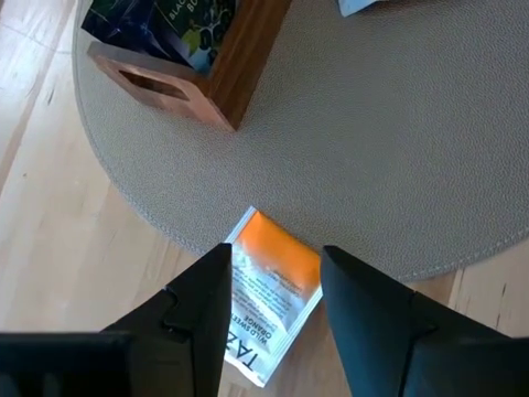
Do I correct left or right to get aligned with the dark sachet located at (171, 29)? Pretty sure it's left.
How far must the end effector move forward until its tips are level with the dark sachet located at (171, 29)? 10.6 centimetres from the fingertips.
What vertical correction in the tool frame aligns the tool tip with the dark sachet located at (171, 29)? Should be 7.6 centimetres up.
